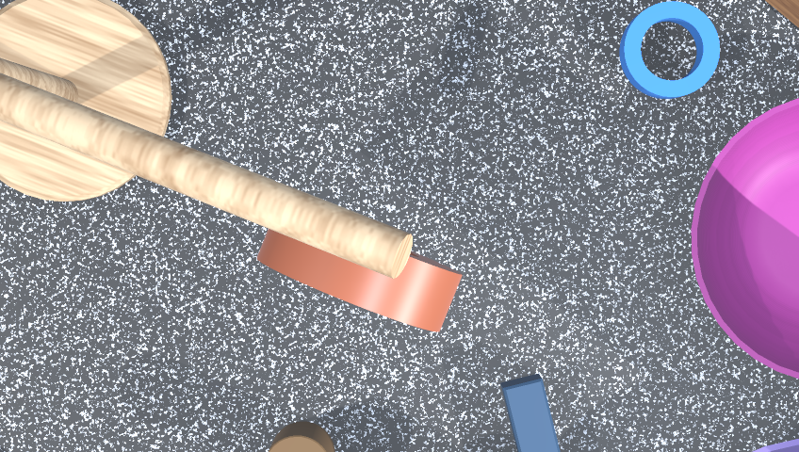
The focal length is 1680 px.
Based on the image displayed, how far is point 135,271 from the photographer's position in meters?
0.88

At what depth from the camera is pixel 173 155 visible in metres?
0.49

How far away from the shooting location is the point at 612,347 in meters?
0.88

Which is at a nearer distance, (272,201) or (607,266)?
(272,201)

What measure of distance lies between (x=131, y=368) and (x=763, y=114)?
1.151ft

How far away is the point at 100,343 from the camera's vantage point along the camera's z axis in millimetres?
880

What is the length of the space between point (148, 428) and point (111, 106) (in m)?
0.17

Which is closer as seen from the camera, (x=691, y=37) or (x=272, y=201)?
(x=272, y=201)

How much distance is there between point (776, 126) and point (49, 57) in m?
0.37

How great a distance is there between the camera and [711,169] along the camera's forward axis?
842mm

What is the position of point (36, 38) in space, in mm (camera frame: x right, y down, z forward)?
(-187, -97, 862)

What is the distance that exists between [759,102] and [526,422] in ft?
0.68

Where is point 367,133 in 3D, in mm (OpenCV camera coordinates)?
(-16, -49, 877)

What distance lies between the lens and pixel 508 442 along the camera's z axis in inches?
34.68

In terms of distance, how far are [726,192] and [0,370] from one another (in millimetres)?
389

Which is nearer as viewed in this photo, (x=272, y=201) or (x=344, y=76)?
(x=272, y=201)

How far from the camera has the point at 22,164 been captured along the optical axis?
864 mm

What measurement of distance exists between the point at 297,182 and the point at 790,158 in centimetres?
25.7

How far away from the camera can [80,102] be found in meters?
0.86

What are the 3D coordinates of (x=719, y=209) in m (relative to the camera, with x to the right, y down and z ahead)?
(0.164, -0.008, 0.861)

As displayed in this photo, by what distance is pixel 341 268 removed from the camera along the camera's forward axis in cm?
49.1
